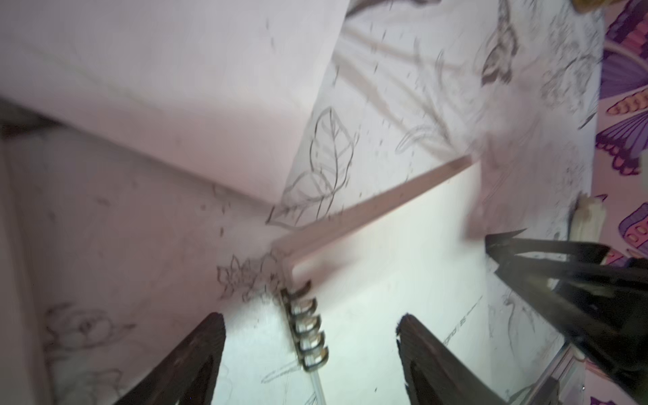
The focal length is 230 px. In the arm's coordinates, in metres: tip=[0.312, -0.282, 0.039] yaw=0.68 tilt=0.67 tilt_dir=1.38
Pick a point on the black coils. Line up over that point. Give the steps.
Black coils: pixel (307, 333)
Spot straight below the gripper: (290, 303)
Error right in the picture ≈ 0.010 m
Error up in the picture ≈ -0.017 m
Picture right, in the arm's axes = (cos(yaw), sin(yaw)) = (cos(0.68), sin(0.68)) = (0.778, 0.629)
Picture up, in the arm's axes = (-sin(yaw), cos(yaw)) = (-0.629, 0.778)
Move = error right · picture right + error up · picture up = 0.010 · (0.778, 0.629) + (-0.017) · (-0.629, 0.778) = (0.018, -0.007) m
Goal = tip + move = (0.312, -0.282) + (0.018, -0.007) = (0.330, -0.289) m
Length of the move = √(0.018² + (-0.007)²) = 0.019 m
Already lined up (within 0.02 m)? 0.019 < 0.02, so yes
